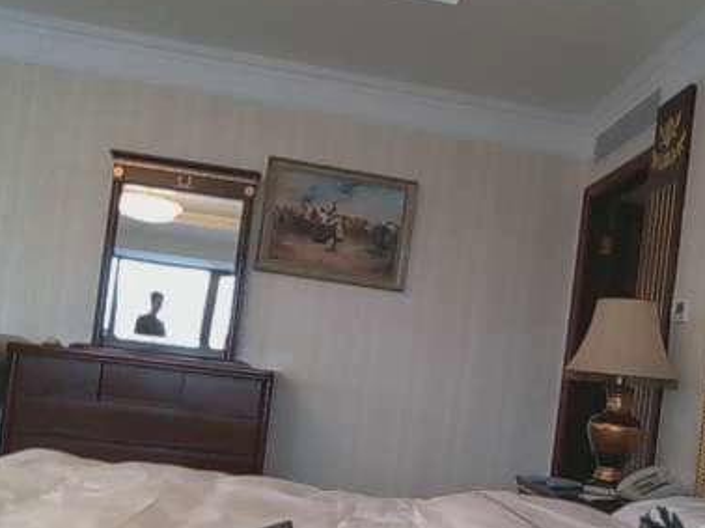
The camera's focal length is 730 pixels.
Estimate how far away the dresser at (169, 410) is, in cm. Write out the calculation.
Real span ≈ 113.4 cm
Edge pixels: (8, 396), (268, 419)
Span in pixels = √((268 - 8)² + (419 - 396)²) = 261 px
Distance from the camera = focal length × real span / span in pixels = 730 × 113.4 / 261 = 317.2 cm
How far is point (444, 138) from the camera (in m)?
4.032
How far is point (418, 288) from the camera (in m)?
4.009
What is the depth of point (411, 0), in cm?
308.7
